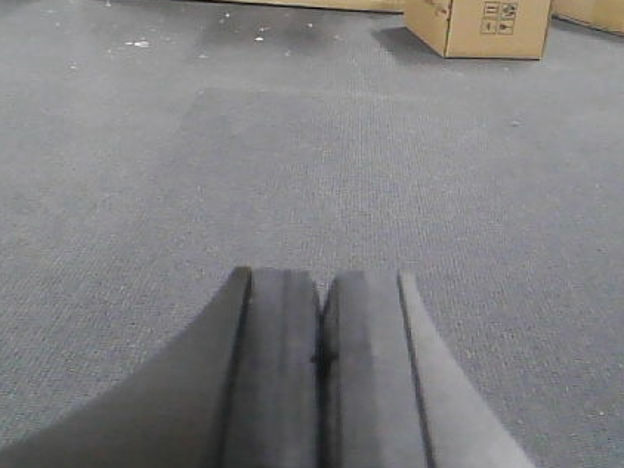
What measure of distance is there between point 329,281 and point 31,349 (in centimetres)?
14.5

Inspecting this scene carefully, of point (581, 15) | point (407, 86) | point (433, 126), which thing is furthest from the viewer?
point (581, 15)

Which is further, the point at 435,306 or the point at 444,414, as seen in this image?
the point at 435,306

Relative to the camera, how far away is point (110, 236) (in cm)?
40.5

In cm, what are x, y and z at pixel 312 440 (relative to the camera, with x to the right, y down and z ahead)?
(0.0, 2.1, 7.8)

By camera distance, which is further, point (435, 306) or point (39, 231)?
point (39, 231)

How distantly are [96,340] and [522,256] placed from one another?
0.232 m

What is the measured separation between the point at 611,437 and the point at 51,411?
21.6 centimetres

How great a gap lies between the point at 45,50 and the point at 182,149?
0.278 m

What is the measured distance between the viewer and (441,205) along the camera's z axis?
46.3 cm

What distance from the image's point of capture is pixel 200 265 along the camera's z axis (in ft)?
1.266

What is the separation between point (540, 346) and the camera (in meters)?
0.343

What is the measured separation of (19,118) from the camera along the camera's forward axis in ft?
1.797

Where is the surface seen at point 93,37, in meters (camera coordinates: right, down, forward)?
(-0.231, -0.208, 0.757)

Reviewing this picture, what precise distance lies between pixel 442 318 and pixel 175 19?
61.3 cm

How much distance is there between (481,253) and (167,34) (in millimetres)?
505

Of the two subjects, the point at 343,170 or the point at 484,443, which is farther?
the point at 343,170

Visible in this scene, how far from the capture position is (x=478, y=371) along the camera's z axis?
325 mm

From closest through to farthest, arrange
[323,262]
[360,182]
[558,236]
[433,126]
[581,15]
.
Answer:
[323,262] < [558,236] < [360,182] < [433,126] < [581,15]

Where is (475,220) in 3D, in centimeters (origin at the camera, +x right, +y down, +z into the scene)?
(10.0, -0.8, 44.9)

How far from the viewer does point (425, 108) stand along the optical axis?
624mm

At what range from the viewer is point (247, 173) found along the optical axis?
1.604ft

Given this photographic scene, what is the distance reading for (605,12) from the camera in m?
0.920
